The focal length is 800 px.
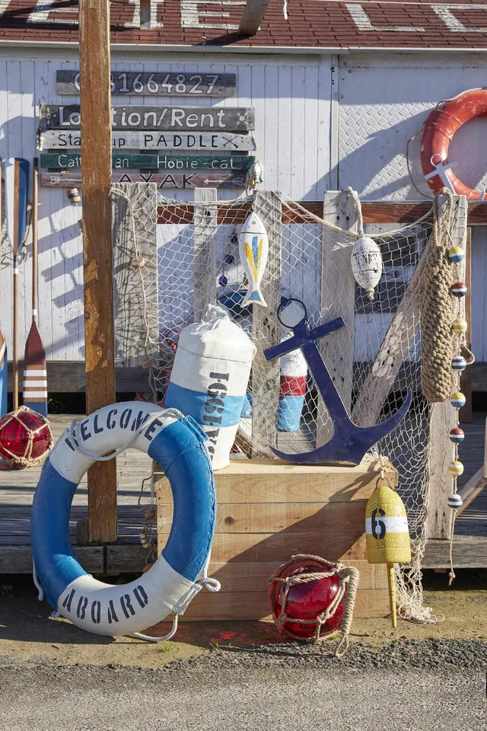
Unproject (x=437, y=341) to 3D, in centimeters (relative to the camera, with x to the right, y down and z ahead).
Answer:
(88, -11, 367)

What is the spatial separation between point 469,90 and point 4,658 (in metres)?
6.10

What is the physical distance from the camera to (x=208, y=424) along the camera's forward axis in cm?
352

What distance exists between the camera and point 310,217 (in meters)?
4.12

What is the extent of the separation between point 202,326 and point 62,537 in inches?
44.6

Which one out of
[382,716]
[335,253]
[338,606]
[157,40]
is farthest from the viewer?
[157,40]

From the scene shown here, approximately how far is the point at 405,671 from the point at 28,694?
4.80 feet

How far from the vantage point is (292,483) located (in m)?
3.61

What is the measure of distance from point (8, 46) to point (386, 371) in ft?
15.6

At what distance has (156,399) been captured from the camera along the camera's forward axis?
407 centimetres

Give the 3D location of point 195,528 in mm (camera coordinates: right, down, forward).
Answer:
(-199, 670, 3316)

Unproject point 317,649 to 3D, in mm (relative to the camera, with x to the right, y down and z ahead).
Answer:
(311, 1192, 3371)

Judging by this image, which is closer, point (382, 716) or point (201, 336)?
point (382, 716)

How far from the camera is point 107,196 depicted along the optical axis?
3.70 metres

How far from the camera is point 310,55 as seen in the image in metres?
7.08

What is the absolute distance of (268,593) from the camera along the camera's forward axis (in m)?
3.66

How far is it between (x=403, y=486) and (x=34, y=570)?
2652 mm

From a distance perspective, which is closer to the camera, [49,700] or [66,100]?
[49,700]

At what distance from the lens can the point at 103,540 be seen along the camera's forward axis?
151 inches

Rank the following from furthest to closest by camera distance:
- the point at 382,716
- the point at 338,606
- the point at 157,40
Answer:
the point at 157,40 → the point at 338,606 → the point at 382,716

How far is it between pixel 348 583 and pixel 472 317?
4732 mm

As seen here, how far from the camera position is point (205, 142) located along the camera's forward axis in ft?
23.0

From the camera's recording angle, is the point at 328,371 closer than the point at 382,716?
No
